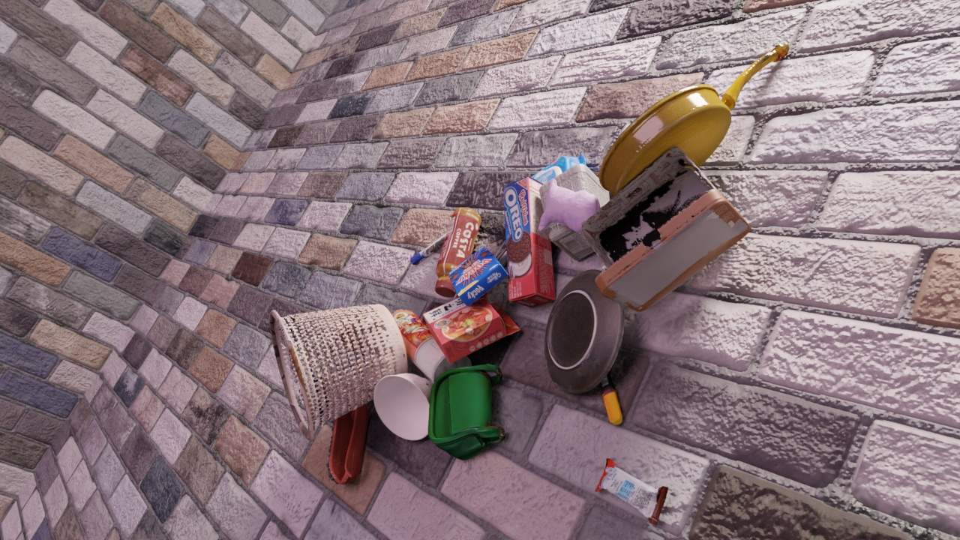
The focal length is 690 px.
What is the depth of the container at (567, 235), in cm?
109.2
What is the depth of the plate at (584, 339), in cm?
96.7
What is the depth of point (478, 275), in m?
1.14
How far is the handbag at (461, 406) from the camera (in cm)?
105.2
